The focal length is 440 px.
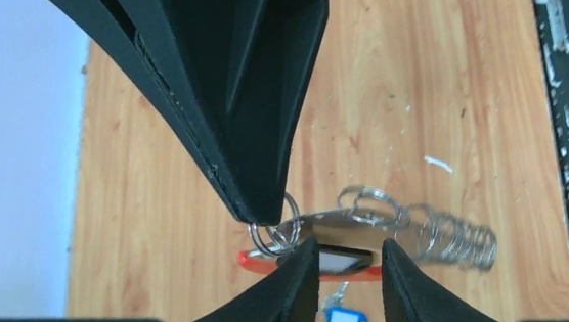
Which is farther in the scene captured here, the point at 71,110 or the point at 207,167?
the point at 71,110

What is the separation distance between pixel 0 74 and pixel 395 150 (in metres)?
0.62

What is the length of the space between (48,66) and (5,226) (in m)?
0.27

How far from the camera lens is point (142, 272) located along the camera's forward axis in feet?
2.11

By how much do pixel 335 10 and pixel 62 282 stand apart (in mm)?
594

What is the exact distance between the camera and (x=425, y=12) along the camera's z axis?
0.48 metres

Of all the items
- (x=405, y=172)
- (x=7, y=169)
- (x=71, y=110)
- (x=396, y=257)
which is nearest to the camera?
(x=396, y=257)

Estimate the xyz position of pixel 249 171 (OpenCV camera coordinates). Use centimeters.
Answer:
(-1.0, 0.3, 13.6)

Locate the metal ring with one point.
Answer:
(275, 237)

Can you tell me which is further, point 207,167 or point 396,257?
point 207,167

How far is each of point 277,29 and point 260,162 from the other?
4.8 cm

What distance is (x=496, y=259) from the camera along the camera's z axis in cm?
38.2

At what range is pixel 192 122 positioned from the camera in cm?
13.2

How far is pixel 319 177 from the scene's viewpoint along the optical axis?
0.51 meters

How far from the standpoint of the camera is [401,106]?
474mm

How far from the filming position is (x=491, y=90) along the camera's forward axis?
0.42m

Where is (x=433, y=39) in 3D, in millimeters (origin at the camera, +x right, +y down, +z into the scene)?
(162, -133, 471)

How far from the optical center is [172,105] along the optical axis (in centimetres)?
13.5
